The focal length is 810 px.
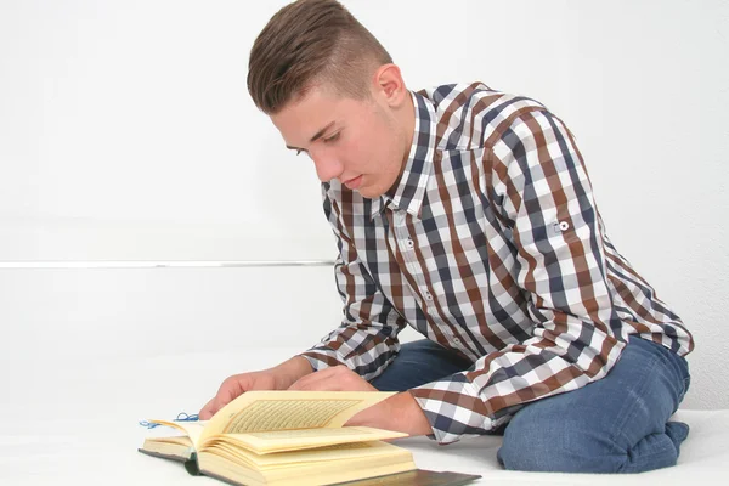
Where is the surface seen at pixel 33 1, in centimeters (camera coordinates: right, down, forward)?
(-90, -65, 220)

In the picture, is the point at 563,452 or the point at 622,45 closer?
the point at 563,452

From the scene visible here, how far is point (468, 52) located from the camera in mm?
2406

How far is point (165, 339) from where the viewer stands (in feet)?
7.41

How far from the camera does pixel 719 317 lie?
1915 millimetres

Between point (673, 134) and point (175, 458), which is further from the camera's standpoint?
point (673, 134)

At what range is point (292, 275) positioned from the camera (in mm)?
2418

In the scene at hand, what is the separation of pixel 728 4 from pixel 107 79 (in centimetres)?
160

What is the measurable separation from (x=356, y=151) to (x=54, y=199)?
4.30ft

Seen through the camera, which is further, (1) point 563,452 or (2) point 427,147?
(2) point 427,147

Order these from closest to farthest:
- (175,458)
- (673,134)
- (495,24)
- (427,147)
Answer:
(175,458), (427,147), (673,134), (495,24)

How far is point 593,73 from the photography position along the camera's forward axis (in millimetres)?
2160

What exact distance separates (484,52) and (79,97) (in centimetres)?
115

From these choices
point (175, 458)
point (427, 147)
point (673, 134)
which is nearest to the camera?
point (175, 458)

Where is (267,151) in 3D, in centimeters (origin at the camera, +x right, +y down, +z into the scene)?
(-29, -27, 243)

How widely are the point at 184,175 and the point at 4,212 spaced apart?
48 centimetres

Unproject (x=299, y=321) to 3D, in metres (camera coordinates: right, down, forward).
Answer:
(-0.19, 0.23, 2.41)

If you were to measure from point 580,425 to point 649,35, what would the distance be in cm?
133

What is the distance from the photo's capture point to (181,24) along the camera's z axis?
7.71 ft

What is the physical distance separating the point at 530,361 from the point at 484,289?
0.69 ft

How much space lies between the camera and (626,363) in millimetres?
1141

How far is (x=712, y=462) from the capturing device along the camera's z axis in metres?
1.07

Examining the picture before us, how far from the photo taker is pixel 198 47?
237 centimetres
